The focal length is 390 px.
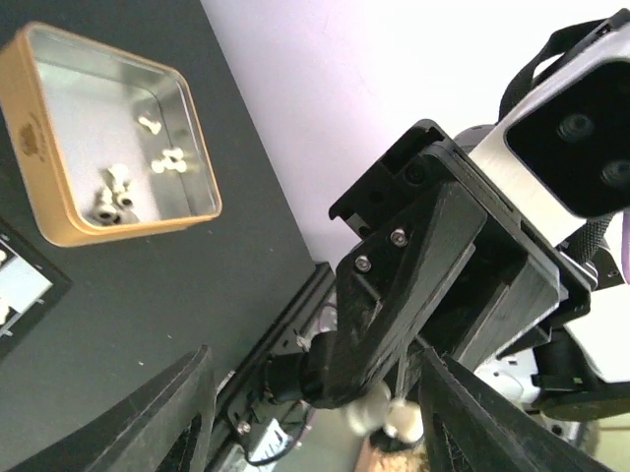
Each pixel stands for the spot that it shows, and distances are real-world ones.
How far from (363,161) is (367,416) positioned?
2.089ft

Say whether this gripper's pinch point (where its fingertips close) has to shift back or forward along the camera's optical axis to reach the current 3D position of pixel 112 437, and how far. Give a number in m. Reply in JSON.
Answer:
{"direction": "back", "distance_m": 0.041}

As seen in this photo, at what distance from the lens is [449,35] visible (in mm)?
587

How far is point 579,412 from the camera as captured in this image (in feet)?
1.270

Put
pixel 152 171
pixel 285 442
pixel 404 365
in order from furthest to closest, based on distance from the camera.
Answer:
pixel 285 442, pixel 152 171, pixel 404 365

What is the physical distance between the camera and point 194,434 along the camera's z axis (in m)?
0.082

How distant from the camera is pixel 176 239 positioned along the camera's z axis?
1.524 feet

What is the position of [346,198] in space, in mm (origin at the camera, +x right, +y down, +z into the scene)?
(13, -18, 174)

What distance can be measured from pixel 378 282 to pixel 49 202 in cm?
30.0

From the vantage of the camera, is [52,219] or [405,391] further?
[52,219]

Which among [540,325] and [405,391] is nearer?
[405,391]

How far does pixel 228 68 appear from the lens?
0.664 meters

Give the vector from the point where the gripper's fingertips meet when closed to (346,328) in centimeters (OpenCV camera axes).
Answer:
(0.9, -0.3, 3.3)

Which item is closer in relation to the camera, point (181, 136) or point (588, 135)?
point (588, 135)

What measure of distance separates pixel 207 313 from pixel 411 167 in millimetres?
393

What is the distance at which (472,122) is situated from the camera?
24.41 inches

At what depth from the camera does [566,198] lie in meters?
0.124

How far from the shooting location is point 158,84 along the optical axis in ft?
1.529

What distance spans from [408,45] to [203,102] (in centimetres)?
33.5

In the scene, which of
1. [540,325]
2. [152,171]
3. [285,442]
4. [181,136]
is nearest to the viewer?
[540,325]

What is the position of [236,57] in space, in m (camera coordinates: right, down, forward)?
(-0.149, -0.337, 0.715)

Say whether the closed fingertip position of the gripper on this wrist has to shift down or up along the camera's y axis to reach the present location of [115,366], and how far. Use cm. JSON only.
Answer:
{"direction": "down", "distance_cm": 8.7}

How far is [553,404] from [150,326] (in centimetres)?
42.6

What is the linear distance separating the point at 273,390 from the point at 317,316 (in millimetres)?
211

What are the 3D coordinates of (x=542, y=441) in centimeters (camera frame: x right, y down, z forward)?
(3.2, 2.9, 5.4)

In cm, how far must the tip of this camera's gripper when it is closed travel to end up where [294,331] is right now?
54.1

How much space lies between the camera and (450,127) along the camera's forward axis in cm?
63.6
